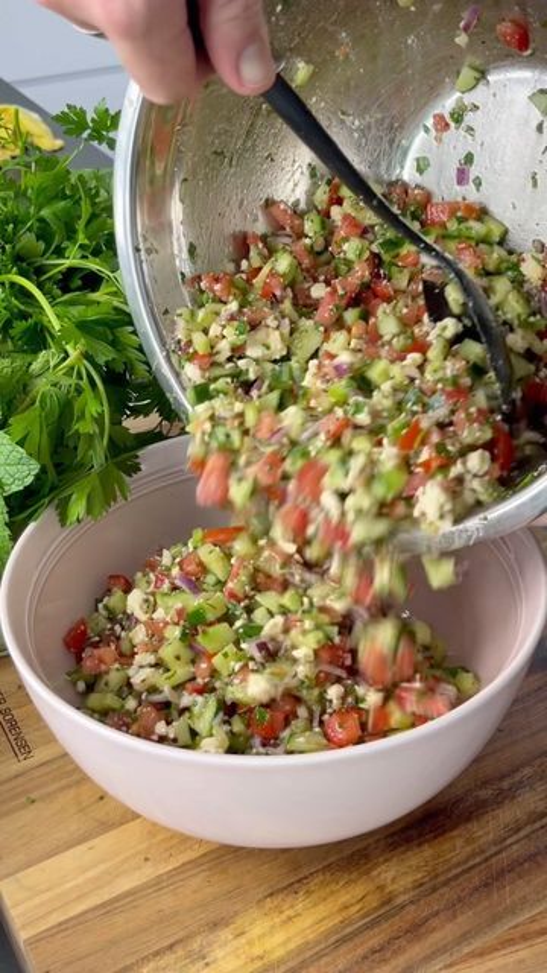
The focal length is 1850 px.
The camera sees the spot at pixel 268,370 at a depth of 36.3 inches.
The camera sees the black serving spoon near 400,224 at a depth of 35.3 inches.
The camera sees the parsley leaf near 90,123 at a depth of 42.7 inches.
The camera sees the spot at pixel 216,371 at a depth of 36.3 inches.
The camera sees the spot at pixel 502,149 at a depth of 36.8 inches.
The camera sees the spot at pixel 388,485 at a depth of 32.9 inches.
